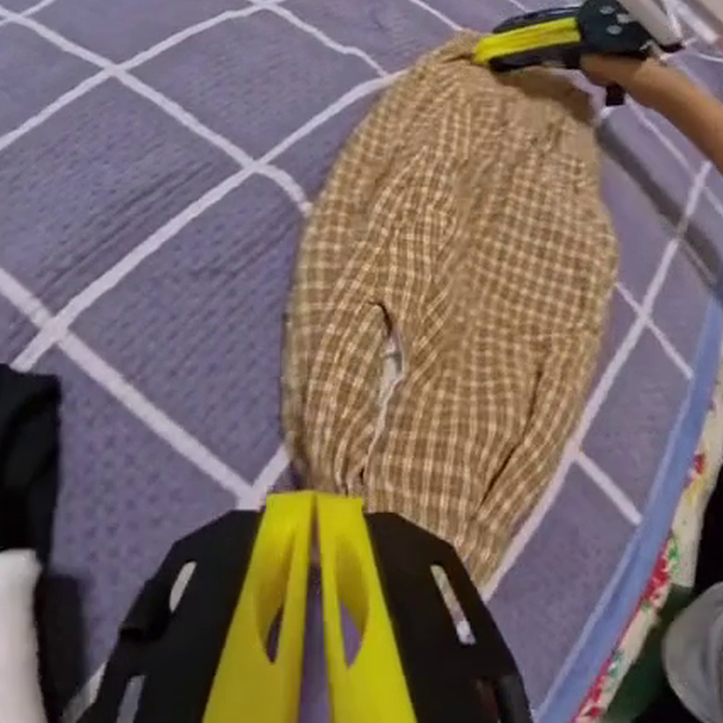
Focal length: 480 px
1. What depth would a depth sensor at the camera report for pixel (x=384, y=250)?
0.305 meters
2. Report the depth value at pixel (x=691, y=494).
0.381 meters
3. Which is nearer to us in this shot, pixel (x=472, y=450) or pixel (x=596, y=397)?
Pixel (x=472, y=450)
4. what depth is pixel (x=350, y=84) at
0.392 meters
